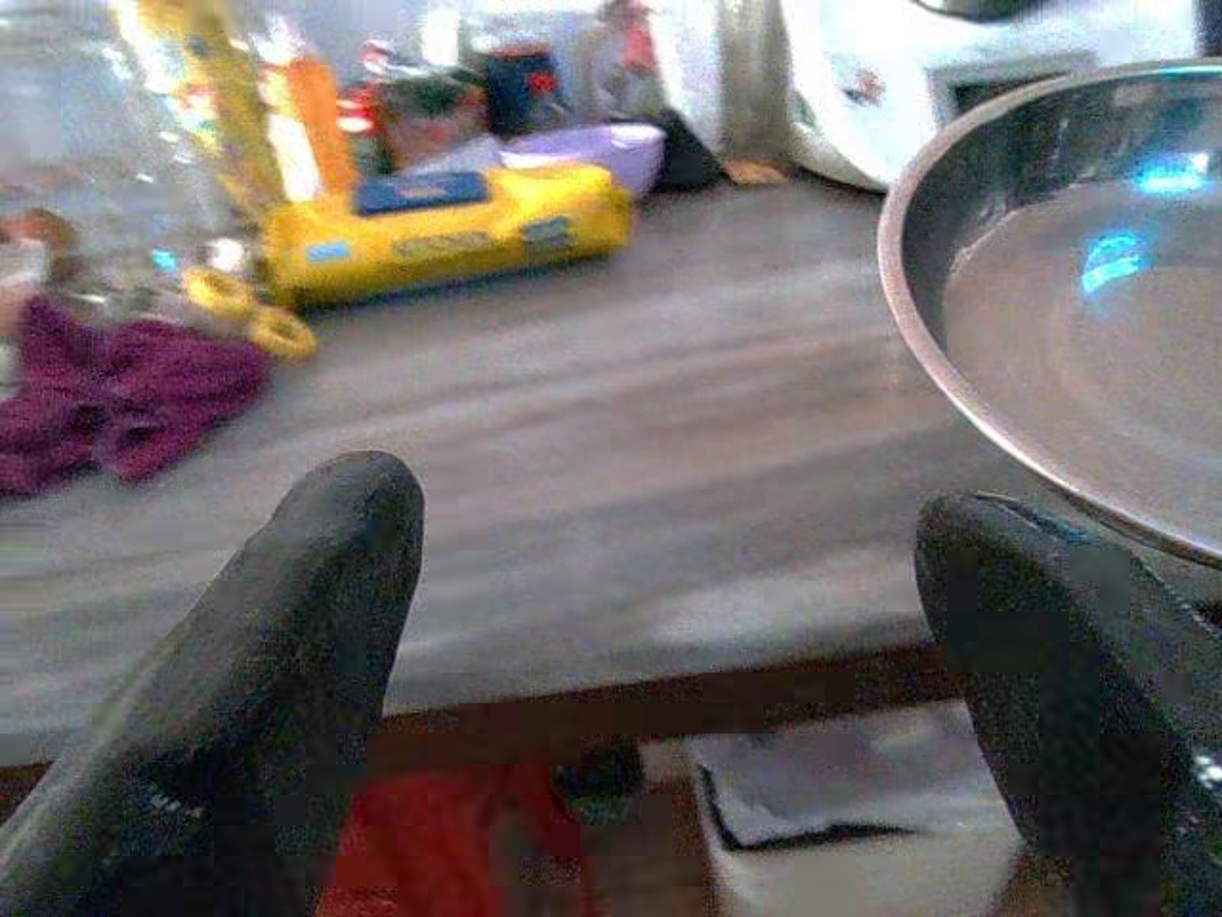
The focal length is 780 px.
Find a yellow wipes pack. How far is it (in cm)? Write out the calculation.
Pixel: (405, 230)
Opposite edges: (267, 257), (627, 192)
Apparent size = √((627 - 267)² + (257 - 192)²) = 366 px
Physical size ≈ 23.2 cm
Distance = focal length · physical size / apparent size = 780 · 23.2 / 366 = 49.4 cm
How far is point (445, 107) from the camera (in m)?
0.648
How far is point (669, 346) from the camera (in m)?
0.383
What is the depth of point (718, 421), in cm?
31.5
